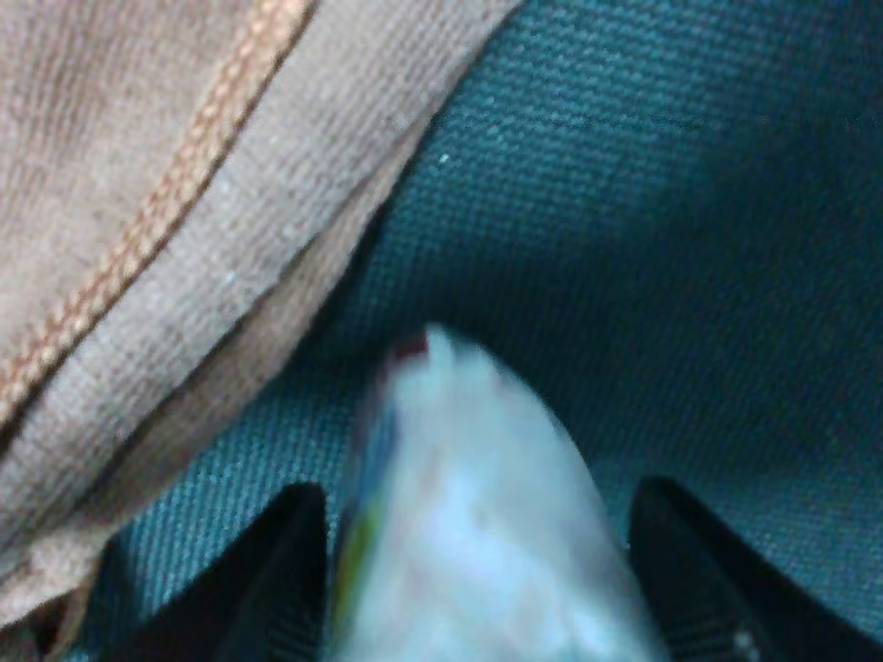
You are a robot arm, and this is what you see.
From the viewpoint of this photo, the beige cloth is 9.5 centimeters away.
